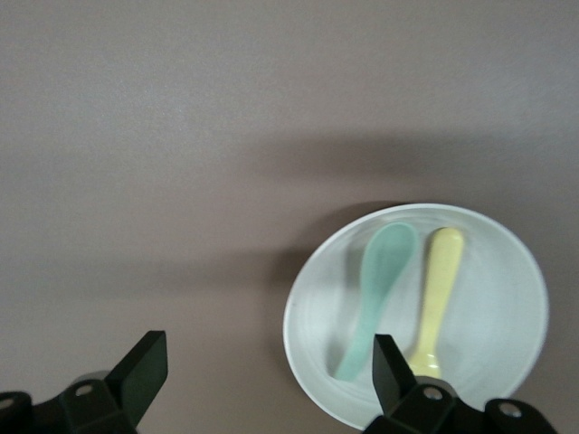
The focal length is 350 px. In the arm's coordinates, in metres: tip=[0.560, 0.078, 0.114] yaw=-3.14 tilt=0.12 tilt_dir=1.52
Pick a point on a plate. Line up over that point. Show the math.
Plate: pixel (506, 298)
Going straight down, the gripper lands at: (280, 267)
Error right in the image ≈ 0.184 m
Error up in the image ≈ -0.030 m
Image right, in the arm's axes = (cos(yaw), sin(yaw)) = (cos(-3.14), sin(-3.14)) = (-1.000, -0.002)
Image up, in the arm's axes = (-sin(yaw), cos(yaw)) = (0.002, -1.000)
Move = error right × image right + error up × image up = 0.184 × (-1.000, -0.002) + (-0.030) × (0.002, -1.000) = (-0.184, 0.030) m
New position = tip + move = (0.560, 0.078) + (-0.184, 0.030) = (0.376, 0.108) m
Distance to move = √((-0.184)² + 0.030²) = 0.186 m
Lined up to begin with (within 0.02 m)? 0.186 ≥ 0.02, so no
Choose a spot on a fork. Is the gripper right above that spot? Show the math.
Fork: pixel (437, 289)
Going straight down, the gripper lands at: (280, 267)
Error right in the image ≈ 0.124 m
Error up in the image ≈ -0.019 m
Image right, in the arm's axes = (cos(yaw), sin(yaw)) = (cos(-3.14), sin(-3.14)) = (-1.000, -0.002)
Image up, in the arm's axes = (-sin(yaw), cos(yaw)) = (0.002, -1.000)
Move = error right × image right + error up × image up = 0.124 × (-1.000, -0.002) + (-0.019) × (0.002, -1.000) = (-0.124, 0.019) m
New position = tip + move = (0.560, 0.078) + (-0.124, 0.019) = (0.436, 0.097) m
Distance to move = √((-0.124)² + 0.019²) = 0.125 m
Lined up (within 0.02 m)? 0.125 ≥ 0.02, so no
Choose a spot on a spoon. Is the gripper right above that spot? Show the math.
Spoon: pixel (379, 293)
Going straight down, the gripper lands at: (280, 267)
Error right in the image ≈ 0.077 m
Error up in the image ≈ -0.018 m
Image right, in the arm's axes = (cos(yaw), sin(yaw)) = (cos(-3.14), sin(-3.14)) = (-1.000, -0.002)
Image up, in the arm's axes = (-sin(yaw), cos(yaw)) = (0.002, -1.000)
Move = error right × image right + error up × image up = 0.077 × (-1.000, -0.002) + (-0.018) × (0.002, -1.000) = (-0.077, 0.018) m
New position = tip + move = (0.560, 0.078) + (-0.077, 0.018) = (0.483, 0.096) m
Distance to move = √((-0.077)² + 0.018²) = 0.079 m
Lined up (within 0.02 m)? 0.079 ≥ 0.02, so no
